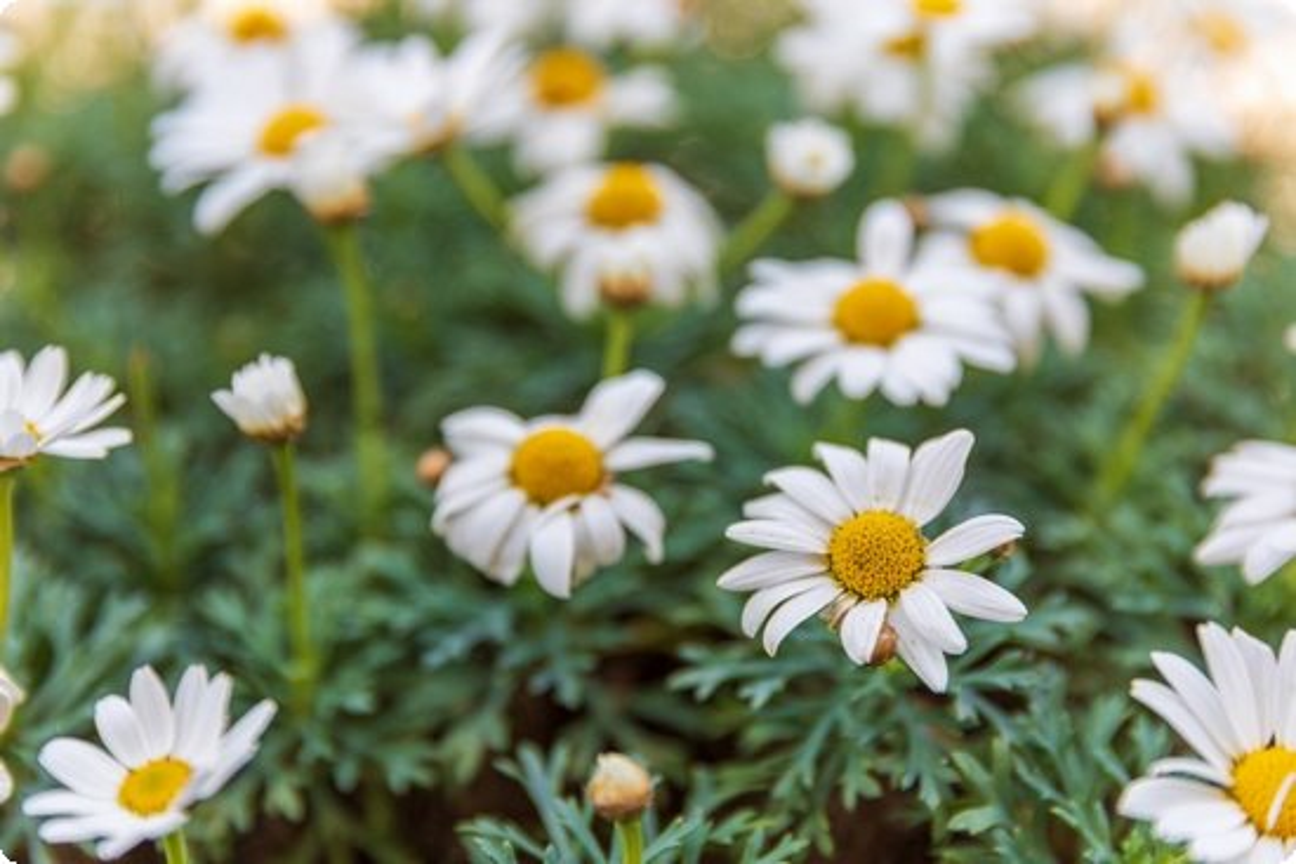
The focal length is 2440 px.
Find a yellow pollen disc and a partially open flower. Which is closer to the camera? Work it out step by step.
Yellow pollen disc: at (877, 554), depth ≈ 31.6 cm
Partially open flower: at (1219, 246), depth ≈ 35.5 cm
Compare the depths: 31.6 < 35.5
Closer to the camera: yellow pollen disc
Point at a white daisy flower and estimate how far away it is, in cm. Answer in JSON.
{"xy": [873, 554], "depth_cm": 31.6}
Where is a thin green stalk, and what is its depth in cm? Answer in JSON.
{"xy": [361, 373], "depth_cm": 39.6}
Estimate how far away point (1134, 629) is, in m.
0.381
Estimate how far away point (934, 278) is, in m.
0.375
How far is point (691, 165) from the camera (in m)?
0.513
